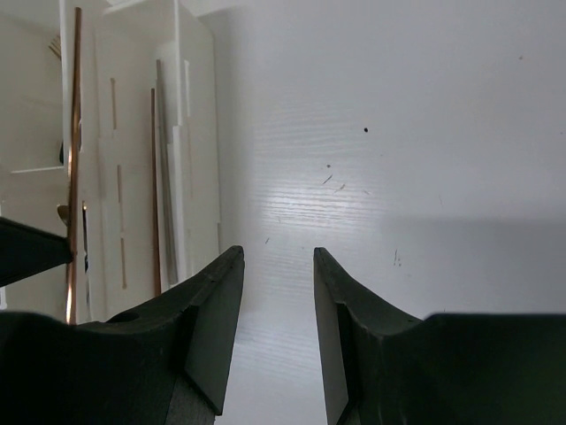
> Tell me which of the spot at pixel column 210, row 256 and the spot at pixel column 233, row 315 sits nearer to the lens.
spot at pixel column 233, row 315
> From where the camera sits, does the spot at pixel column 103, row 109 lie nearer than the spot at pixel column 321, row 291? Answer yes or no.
no
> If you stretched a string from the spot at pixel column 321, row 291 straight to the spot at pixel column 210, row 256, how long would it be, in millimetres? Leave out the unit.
234
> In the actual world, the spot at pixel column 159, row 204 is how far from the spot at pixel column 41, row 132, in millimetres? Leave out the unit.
177
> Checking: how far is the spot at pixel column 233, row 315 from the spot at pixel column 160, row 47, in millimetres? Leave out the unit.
333
